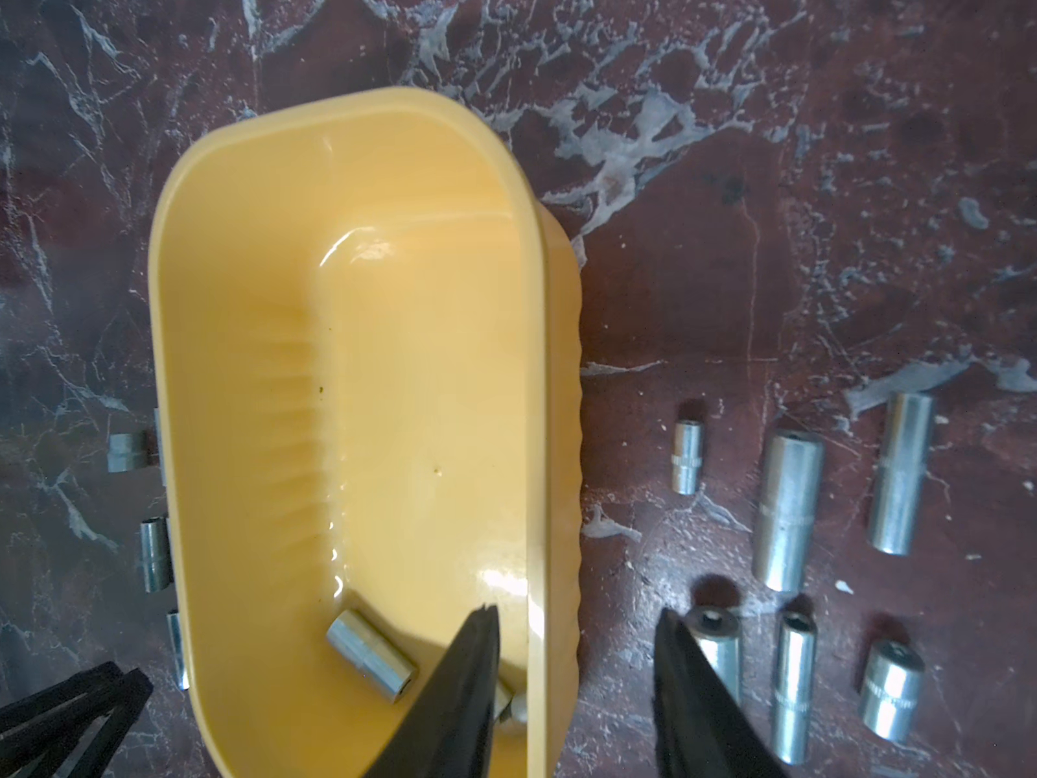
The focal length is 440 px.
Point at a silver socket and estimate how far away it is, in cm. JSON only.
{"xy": [794, 449], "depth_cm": 13.8}
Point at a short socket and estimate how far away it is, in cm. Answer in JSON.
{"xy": [894, 666], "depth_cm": 13.8}
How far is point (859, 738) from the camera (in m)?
0.15
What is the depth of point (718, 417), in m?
0.16
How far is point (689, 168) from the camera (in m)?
0.16
